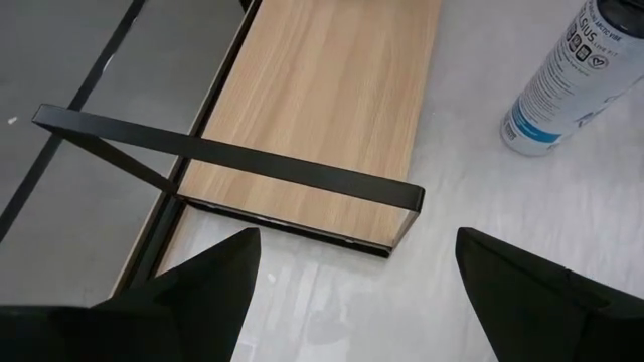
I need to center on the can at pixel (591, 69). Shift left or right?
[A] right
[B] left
[A] right
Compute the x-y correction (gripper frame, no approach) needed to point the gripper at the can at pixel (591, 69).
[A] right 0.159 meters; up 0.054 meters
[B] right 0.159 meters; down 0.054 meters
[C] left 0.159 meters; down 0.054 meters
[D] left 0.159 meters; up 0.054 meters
[A] right 0.159 meters; up 0.054 meters
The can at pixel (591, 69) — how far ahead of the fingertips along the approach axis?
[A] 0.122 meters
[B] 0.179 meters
[A] 0.122 meters
